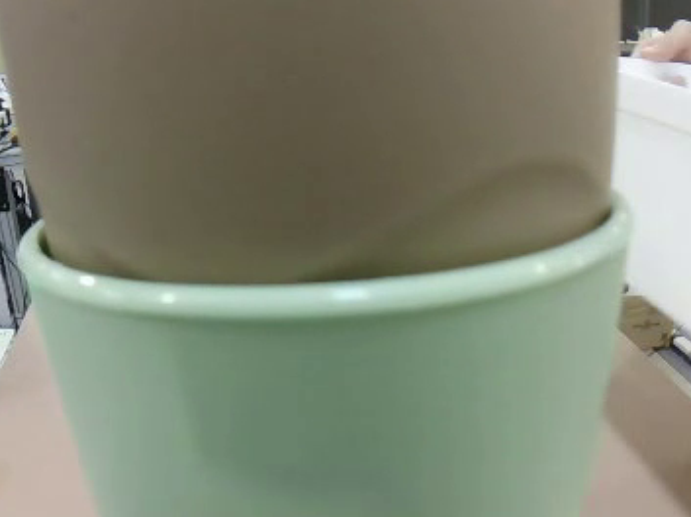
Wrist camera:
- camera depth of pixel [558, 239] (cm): 7.1
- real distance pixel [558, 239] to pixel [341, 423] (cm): 2.9
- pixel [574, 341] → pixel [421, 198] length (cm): 2.4
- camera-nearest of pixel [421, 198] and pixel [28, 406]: pixel [421, 198]
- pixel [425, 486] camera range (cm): 7.0
